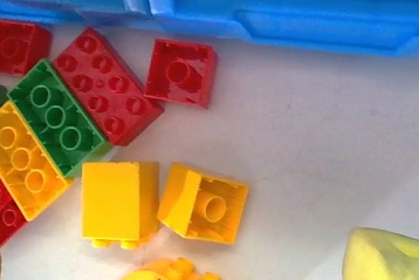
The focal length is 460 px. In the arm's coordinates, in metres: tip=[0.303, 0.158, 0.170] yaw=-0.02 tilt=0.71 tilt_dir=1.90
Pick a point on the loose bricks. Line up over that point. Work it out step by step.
Loose bricks: at (45, 125)
Going straight down, the gripper lands at: (256, 204)
Offset right in the picture ≈ -0.118 m
Offset up in the picture ≈ 0.043 m
Picture right, in the arm's axes = (cos(yaw), sin(yaw)) = (cos(-0.02), sin(-0.02)) = (1.000, -0.020)
Picture up, in the arm's axes = (-sin(yaw), cos(yaw)) = (0.020, 1.000)
Move = offset right · picture right + offset up · picture up = -0.118 · (1.000, -0.020) + 0.043 · (0.020, 1.000) = (-0.117, 0.045) m
Goal = tip + move = (0.303, 0.158) + (-0.117, 0.045) = (0.186, 0.203) m
Distance to move = √((-0.117)² + 0.045²) = 0.125 m
Lined up to begin with (within 0.02 m)? 0.125 ≥ 0.02, so no
